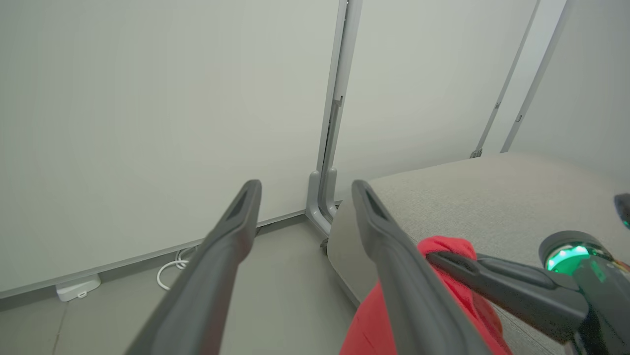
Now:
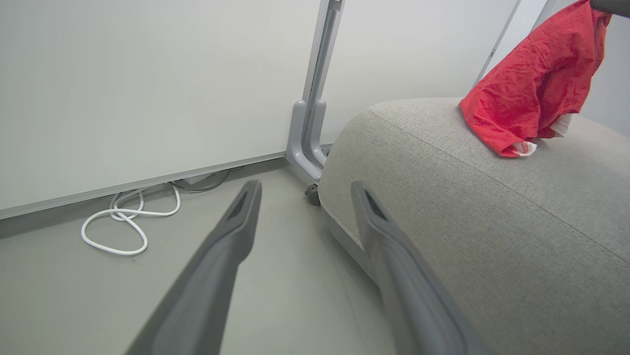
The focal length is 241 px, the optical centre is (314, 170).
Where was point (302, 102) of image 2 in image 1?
[316, 172]
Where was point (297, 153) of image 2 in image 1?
[314, 211]
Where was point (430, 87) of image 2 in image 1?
[435, 143]
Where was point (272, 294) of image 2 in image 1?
[289, 331]
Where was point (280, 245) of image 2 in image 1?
[298, 291]
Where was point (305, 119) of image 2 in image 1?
[320, 183]
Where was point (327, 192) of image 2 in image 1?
[331, 250]
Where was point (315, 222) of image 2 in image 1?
[327, 271]
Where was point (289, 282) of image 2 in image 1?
[302, 322]
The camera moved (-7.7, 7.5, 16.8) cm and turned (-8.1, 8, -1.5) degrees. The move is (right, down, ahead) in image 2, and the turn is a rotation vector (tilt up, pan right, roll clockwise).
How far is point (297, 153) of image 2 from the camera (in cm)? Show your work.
Same point in image 1: (314, 211)
Lens distortion: small
With the camera's turn undone = (314, 211) rotated by (8.1, -8, 1.5) degrees = (280, 176)
Disparity in y = 176 - 153 = 23 px
Pixels from centre = 176 - 170 = 6 px
Depth = (focal length * move down - pixels from centre * move ahead) / disparity = (241 * 7.5 - 6 * 16.8) / 23 = (1807.5 - 100.8) / 23 = 1706.7 / 23 = 74.2 cm
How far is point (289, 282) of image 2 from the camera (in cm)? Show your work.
Same point in image 1: (302, 322)
Lens distortion: small
With the camera's turn undone = (302, 322) rotated by (8.1, -8, 1.5) degrees = (267, 279)
Disparity in x = 267 - 289 = -22 px
Pixels from centre = 267 - 314 = -47 px
Depth = (focal length * move right - pixels from centre * move ahead) / disparity = (241 * (-7.7) - (-47) * 16.8) / (-22) = (-1855.7 - (-789.6)) / (-22) = -1066.1 / (-22) = 48.5 cm
